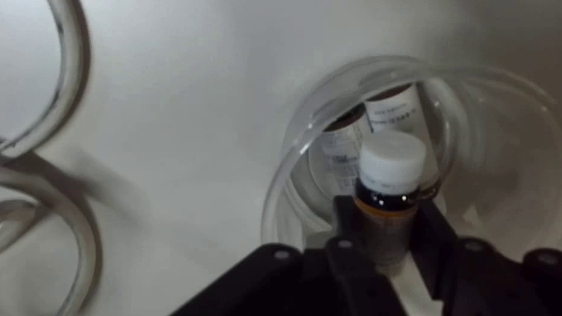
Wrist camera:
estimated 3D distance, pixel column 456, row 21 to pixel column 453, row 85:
28mm
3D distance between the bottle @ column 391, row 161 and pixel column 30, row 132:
159mm
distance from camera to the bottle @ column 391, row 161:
143mm
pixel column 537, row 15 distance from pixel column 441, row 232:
126mm
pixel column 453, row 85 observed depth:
204mm
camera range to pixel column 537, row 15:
198mm
